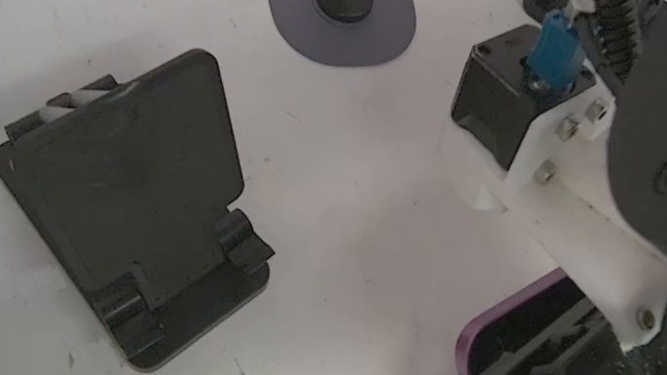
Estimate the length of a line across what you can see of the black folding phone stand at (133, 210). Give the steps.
Physical size ≈ 7.2 cm
Endpoints: (59, 262), (233, 141)
Size in pixels = √((233 - 59)² + (262 - 141)²) = 212 px
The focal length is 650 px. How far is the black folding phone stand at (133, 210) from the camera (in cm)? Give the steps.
Distance = focal length × physical size / size in pixels = 650 × 7.2 / 212 = 22.1 cm
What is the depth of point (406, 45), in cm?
37.4
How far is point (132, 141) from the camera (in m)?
0.21
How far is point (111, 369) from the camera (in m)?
0.27
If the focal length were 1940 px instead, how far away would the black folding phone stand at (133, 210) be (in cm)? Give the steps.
Distance = focal length × physical size / size in pixels = 1940 × 7.2 / 212 = 65.9 cm
